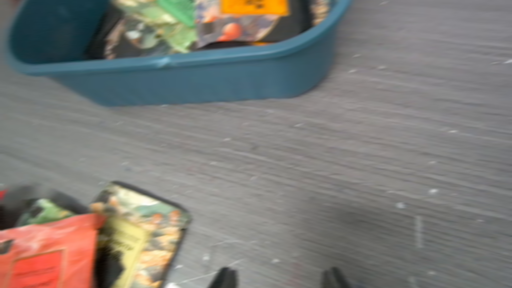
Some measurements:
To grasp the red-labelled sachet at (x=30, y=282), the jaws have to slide left.
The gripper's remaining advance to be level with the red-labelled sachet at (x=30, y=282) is 3.0 centimetres.
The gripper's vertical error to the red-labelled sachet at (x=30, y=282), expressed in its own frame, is 4.7 centimetres down.
